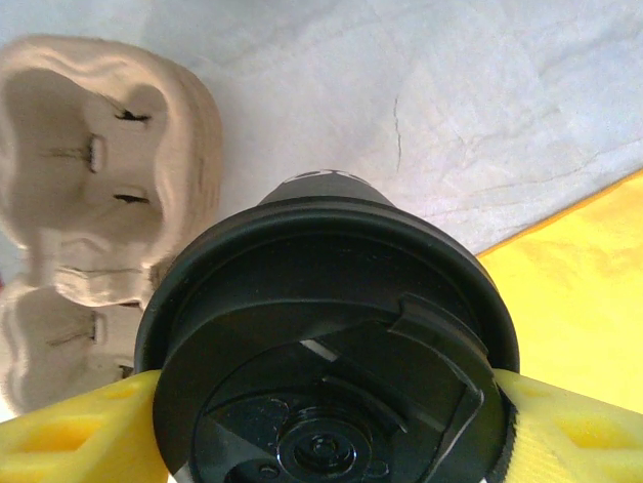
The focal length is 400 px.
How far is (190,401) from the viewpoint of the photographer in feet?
0.244

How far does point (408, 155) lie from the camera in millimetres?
247

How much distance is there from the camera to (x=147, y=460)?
77mm

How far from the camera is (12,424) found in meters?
0.068

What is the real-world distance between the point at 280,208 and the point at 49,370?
0.739 ft

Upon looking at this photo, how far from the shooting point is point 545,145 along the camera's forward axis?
0.238 meters

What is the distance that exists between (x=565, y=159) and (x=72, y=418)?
266mm

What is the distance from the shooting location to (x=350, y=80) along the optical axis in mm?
240

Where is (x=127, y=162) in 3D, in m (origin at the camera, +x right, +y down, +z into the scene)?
(-0.110, -0.045, 0.225)

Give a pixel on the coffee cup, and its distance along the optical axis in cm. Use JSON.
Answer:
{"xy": [324, 262], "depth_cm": 7.4}

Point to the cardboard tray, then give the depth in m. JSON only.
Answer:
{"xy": [88, 149], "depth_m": 0.224}

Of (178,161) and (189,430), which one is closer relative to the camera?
(189,430)

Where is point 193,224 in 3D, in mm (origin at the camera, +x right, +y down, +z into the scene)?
(-63, -8, 196)

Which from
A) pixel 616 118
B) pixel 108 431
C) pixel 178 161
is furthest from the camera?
pixel 616 118

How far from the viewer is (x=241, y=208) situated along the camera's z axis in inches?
10.43

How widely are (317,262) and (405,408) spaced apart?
1.22 inches

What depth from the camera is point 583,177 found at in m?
0.240

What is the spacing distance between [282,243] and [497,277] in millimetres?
214

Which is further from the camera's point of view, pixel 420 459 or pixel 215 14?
pixel 215 14
